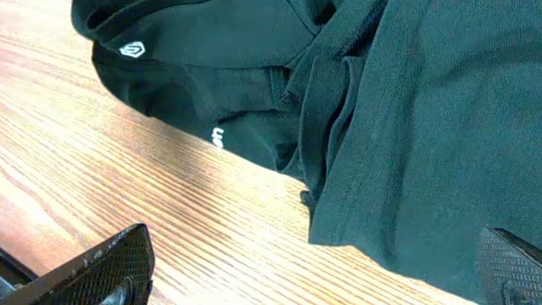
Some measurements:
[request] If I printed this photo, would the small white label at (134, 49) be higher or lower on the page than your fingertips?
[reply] Higher
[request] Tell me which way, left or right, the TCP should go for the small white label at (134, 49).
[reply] Left
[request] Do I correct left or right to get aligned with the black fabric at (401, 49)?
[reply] Right
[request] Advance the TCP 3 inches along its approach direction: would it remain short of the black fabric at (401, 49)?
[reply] Yes
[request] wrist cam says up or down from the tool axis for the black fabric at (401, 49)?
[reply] Up
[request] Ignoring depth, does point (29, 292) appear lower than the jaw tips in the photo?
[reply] Yes
